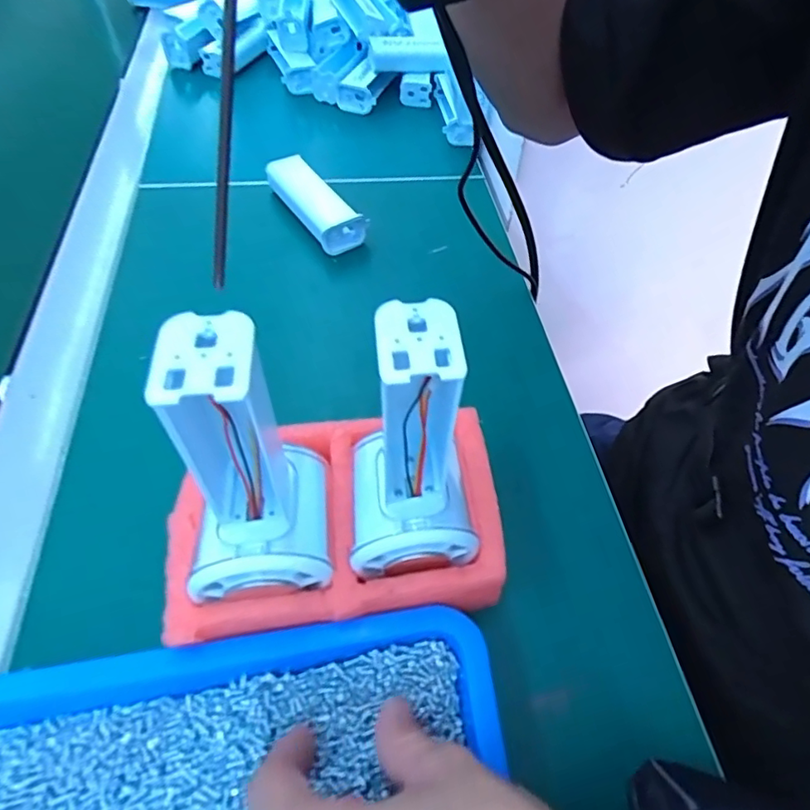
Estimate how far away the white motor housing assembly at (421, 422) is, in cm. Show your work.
Opposite edges: (398, 301), (410, 567)
Physical size ≈ 10.3 cm
Size in the image = √((410 − 398)² + (567 − 301)²) = 266 px
Focal length ≈ 560 px
Depth = focal length × physical size / size in the image = 560 × 10.3 / 266 = 21.7 cm
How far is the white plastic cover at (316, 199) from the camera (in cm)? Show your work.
Opposite edges: (278, 159), (355, 249)
Physical size ≈ 9.5 cm
Size in the image = √((355 − 278)² + (249 − 159)²) = 118 px
Depth = focal length × physical size / size in the image = 560 × 9.5 / 118 = 45.1 cm
